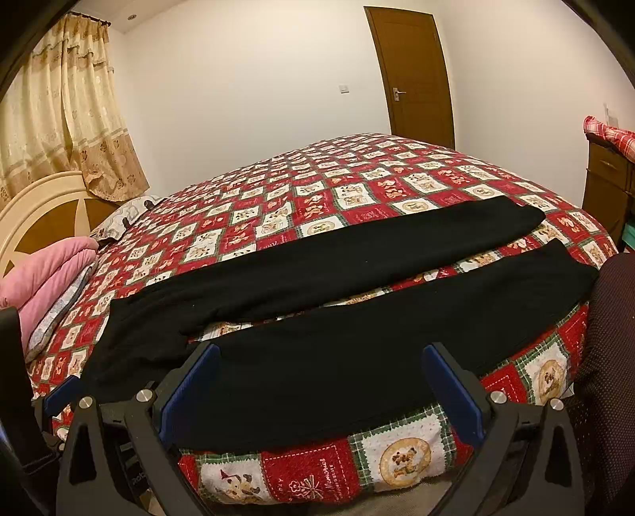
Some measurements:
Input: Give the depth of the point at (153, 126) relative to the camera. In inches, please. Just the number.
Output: 62.9
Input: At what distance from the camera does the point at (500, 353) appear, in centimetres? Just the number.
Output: 19.6
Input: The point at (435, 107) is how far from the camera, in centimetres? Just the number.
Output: 210.7
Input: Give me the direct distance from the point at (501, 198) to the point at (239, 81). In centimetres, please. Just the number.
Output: 234.4
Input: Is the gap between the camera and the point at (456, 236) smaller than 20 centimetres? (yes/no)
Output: no
